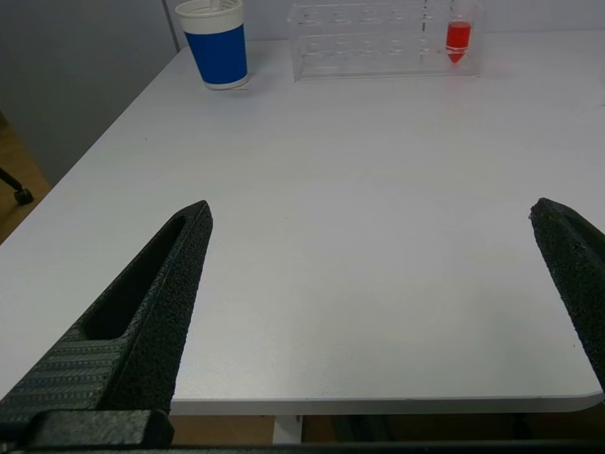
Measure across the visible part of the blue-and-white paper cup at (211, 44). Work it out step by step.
Real size ≈ 6.5 cm
Opposite edges: (190, 46), (244, 42)
Size in the image = sqrt((244 - 190)^2 + (46 - 42)^2) = 54 px
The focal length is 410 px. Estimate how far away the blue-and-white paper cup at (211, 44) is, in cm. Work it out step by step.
Distance from the camera = focal length * real size / size in the image = 410 * 6.5 / 54 = 49.4 cm
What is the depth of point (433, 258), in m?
0.281
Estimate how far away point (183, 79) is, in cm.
54.1
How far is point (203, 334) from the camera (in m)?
0.245
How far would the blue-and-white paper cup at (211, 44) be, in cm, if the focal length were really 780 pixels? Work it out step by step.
Distance from the camera = focal length * real size / size in the image = 780 * 6.5 / 54 = 93.9 cm
